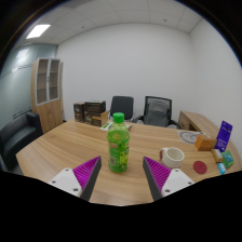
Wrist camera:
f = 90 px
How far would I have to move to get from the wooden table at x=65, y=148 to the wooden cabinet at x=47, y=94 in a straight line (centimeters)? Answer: Approximately 243 centimeters.
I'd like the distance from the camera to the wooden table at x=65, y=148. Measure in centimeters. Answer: Approximately 41 centimeters.
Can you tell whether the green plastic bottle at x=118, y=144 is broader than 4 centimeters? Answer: Yes.
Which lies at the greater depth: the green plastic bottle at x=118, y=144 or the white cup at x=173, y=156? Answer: The white cup.
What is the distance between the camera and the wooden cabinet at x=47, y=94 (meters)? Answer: Approximately 1.90 meters.
